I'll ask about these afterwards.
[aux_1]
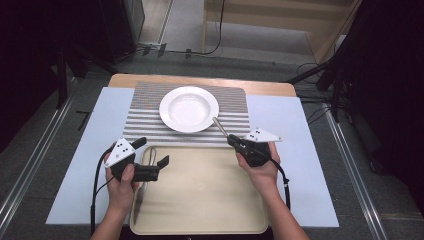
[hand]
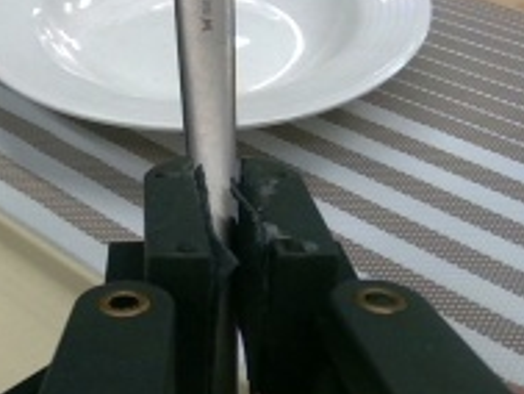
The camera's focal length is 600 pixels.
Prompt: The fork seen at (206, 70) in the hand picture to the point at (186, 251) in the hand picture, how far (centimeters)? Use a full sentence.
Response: The straight-line distance between the fork seen at (206, 70) in the hand picture and the point at (186, 251) in the hand picture is 4.2 centimetres.

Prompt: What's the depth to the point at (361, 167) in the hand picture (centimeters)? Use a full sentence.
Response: Relative to the camera, the point at (361, 167) in the hand picture sits at a depth of 25.8 centimetres.

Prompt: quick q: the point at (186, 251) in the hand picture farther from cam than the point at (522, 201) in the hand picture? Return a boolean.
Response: false

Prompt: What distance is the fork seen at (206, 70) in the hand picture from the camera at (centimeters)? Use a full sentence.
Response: In camera coordinates, the fork seen at (206, 70) in the hand picture has a depth of 10.7 centimetres.

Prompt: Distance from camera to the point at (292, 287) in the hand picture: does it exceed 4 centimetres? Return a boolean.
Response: true

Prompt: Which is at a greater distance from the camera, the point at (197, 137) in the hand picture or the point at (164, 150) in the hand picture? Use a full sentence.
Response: Of the point at (197, 137) in the hand picture and the point at (164, 150) in the hand picture, the one sitting further away is the point at (164, 150) in the hand picture.

